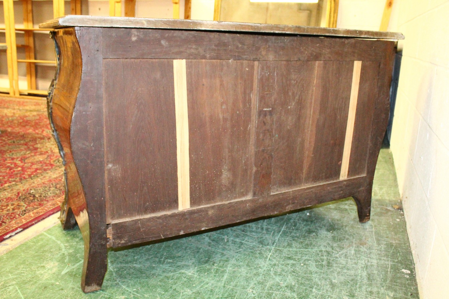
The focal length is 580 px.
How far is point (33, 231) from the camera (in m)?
2.386
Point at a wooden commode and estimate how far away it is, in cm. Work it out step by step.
Position in the image: (210, 123)
Edge pixels: (59, 145), (388, 102)
Size in the image = sqrt((388 - 59)^2 + (145 - 102)^2) = 332 px
Real size: about 116.6 cm
Depth = focal length * real size / size in the image = 580 * 116.6 / 332 = 203.7 cm
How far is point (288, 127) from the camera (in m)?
2.204
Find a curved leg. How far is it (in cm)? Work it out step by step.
Position in the image: (77, 149)
Edge pixels: (72, 29), (92, 289)
Size in the image = sqrt((92 - 72)^2 + (289 - 29)^2) = 261 px
Real size: about 86.6 cm
Depth = focal length * real size / size in the image = 580 * 86.6 / 261 = 192.4 cm
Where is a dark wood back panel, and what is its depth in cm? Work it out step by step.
Position in the image: (233, 46)
Edge pixels: (103, 39), (381, 50)
Size in the image = sqrt((381 - 103)^2 + (50 - 39)^2) = 278 px
Real size: about 94.8 cm
Depth = focal length * real size / size in the image = 580 * 94.8 / 278 = 197.8 cm
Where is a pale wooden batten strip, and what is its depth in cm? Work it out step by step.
Position in the image: (182, 133)
Edge pixels: (179, 59), (183, 208)
Size in the image = sqrt((183 - 179)^2 + (208 - 59)^2) = 149 px
Real size: about 51.2 cm
Depth = focal length * real size / size in the image = 580 * 51.2 / 149 = 199.3 cm
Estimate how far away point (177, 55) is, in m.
1.904
